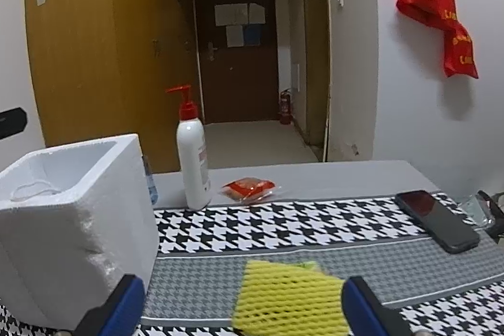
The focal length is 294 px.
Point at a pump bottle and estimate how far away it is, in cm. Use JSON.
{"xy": [194, 160], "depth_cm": 44.4}
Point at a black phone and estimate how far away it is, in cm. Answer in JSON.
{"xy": [435, 220], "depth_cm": 38.4}
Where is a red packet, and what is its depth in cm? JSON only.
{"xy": [248, 189], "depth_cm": 49.0}
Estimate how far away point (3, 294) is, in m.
0.233
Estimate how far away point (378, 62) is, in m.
1.153
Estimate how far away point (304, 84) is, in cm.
281.3
